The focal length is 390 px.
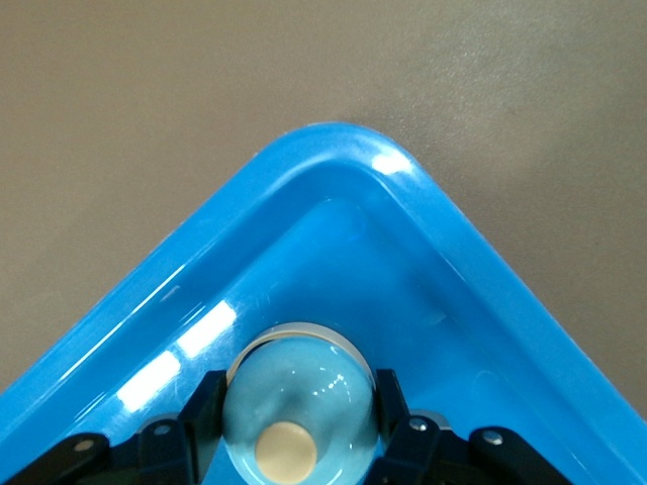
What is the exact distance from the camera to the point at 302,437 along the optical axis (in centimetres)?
12.2

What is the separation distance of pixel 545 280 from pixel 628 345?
42 mm

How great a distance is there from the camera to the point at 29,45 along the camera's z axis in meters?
0.172

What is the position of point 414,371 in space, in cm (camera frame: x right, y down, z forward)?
(3.7, 5.3, 16.3)

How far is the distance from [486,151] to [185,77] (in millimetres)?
130

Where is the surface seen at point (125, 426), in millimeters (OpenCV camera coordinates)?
(-89, 82, 174)

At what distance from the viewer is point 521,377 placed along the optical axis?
149 millimetres

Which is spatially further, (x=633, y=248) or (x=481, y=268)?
(x=633, y=248)

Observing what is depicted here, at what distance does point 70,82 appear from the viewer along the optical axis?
17.2 centimetres

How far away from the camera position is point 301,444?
0.400 ft

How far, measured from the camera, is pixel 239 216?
0.132 meters

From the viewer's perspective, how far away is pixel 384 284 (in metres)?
0.161

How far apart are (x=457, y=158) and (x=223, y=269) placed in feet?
0.340

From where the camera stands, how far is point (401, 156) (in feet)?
0.425

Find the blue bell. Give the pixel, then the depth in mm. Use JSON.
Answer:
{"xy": [298, 395], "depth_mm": 128}

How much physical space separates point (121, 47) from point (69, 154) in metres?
0.052

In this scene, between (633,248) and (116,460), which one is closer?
(116,460)

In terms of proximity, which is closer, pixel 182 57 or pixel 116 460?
pixel 116 460
